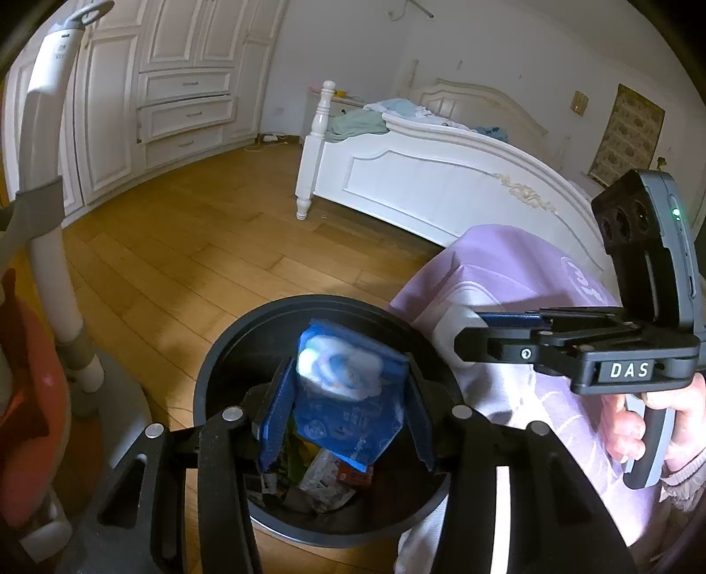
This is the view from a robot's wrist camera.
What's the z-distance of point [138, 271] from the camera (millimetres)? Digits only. 779
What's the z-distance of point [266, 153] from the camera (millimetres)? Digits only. 1931
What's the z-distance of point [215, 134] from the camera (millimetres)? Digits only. 1617
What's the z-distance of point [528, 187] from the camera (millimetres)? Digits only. 835
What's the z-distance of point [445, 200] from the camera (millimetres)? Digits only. 1014
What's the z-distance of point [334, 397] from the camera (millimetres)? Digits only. 113
